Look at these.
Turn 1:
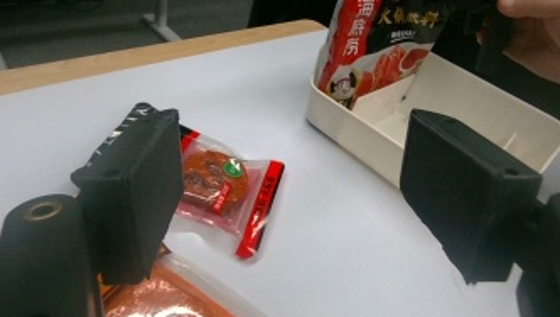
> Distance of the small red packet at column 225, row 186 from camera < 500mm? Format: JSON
{"value": true}
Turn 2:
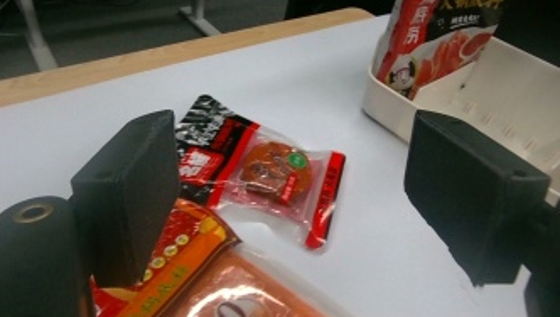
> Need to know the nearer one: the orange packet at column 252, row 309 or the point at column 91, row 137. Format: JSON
{"value": "orange packet at column 252, row 309"}
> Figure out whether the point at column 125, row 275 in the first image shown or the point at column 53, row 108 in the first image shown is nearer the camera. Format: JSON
{"value": "point at column 125, row 275 in the first image shown"}
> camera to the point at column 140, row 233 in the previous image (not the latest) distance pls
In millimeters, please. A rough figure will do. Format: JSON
{"value_mm": 75}
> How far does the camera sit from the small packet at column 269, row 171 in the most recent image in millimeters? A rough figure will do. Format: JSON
{"value_mm": 307}
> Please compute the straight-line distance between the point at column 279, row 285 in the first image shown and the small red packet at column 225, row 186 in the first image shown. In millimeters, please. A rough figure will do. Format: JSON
{"value_mm": 89}
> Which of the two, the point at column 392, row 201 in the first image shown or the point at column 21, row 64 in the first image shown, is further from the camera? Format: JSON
{"value": "point at column 21, row 64 in the first image shown"}
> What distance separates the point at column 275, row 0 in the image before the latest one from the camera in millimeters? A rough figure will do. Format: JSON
{"value_mm": 1495}
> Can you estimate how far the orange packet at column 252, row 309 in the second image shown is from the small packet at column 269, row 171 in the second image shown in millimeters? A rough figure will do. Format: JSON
{"value_mm": 116}
